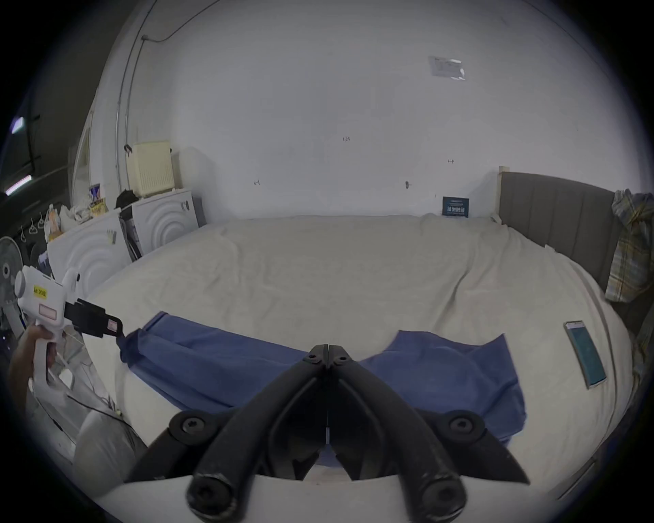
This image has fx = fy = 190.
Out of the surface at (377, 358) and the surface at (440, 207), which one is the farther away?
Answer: the surface at (440, 207)
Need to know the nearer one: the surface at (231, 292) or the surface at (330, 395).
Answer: the surface at (330, 395)
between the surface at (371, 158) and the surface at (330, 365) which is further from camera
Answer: the surface at (371, 158)
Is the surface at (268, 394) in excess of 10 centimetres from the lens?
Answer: no
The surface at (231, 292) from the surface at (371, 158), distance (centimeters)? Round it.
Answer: about 101 centimetres
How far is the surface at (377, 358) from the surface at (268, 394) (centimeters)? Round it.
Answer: about 20 centimetres
